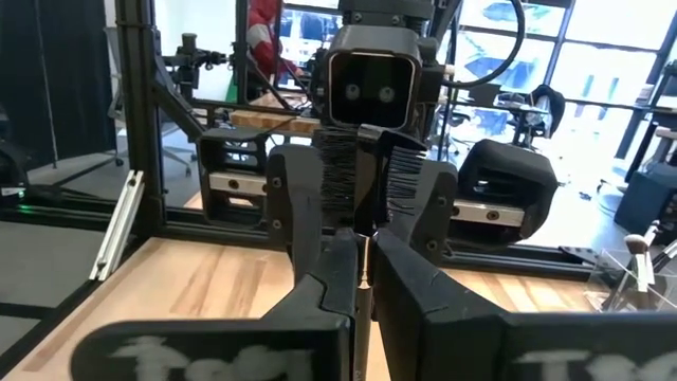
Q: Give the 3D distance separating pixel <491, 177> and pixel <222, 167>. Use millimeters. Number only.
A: 148
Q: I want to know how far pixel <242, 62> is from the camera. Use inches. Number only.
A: 65.3
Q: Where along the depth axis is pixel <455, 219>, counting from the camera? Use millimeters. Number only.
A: 192
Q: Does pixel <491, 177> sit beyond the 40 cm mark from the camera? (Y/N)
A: N
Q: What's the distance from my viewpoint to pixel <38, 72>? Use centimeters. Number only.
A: 257.9
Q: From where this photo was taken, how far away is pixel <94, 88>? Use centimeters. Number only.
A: 299.2
